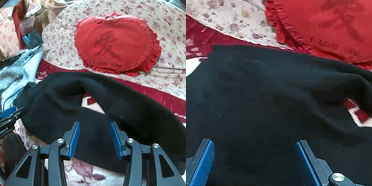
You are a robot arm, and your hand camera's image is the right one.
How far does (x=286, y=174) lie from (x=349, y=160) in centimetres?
8.2

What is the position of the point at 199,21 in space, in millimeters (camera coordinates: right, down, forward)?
(-223, -212, 437)

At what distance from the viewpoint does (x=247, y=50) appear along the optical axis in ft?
1.048

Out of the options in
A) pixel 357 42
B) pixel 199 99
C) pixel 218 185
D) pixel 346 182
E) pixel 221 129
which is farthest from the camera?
pixel 357 42

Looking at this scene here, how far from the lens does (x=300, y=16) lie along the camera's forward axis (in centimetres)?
39.4

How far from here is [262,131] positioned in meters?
0.186

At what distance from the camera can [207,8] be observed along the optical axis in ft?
1.586

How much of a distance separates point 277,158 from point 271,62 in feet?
0.555

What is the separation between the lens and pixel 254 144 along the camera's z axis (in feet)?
0.580

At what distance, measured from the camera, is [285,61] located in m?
0.298

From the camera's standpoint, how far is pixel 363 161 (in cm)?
18.8

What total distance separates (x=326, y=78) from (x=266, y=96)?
0.086m

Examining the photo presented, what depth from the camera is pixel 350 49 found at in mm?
412

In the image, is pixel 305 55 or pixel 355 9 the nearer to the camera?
pixel 305 55

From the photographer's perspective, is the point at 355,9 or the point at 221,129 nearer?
the point at 221,129

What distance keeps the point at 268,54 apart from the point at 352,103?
0.170m

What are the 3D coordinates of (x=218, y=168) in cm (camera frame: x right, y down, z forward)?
(-5.8, 7.4, 15.1)

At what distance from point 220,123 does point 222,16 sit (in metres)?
0.423

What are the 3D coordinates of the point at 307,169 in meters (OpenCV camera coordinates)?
(0.017, 0.043, 0.092)

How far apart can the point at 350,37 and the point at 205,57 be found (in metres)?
0.343

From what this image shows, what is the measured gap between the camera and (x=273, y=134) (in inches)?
7.27

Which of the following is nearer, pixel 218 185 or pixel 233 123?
pixel 218 185

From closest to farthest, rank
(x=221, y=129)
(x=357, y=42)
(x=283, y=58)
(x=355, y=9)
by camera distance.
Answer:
(x=221, y=129) < (x=283, y=58) < (x=355, y=9) < (x=357, y=42)
